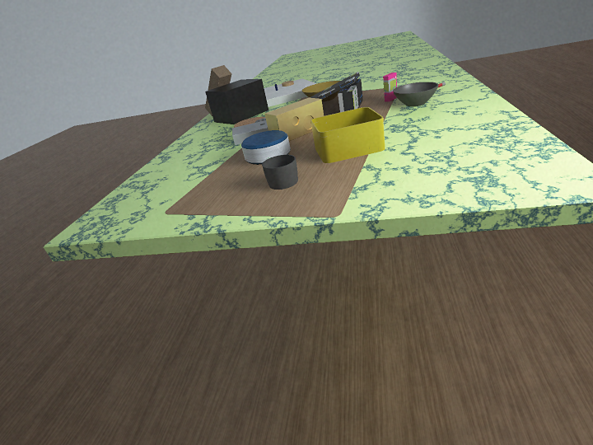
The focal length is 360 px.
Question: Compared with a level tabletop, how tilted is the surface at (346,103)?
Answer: 90°

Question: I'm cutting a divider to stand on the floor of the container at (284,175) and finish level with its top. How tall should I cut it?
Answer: 1.2 inches

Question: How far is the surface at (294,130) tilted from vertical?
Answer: 0°

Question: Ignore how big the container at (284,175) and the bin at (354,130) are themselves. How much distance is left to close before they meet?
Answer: 2.3 inches

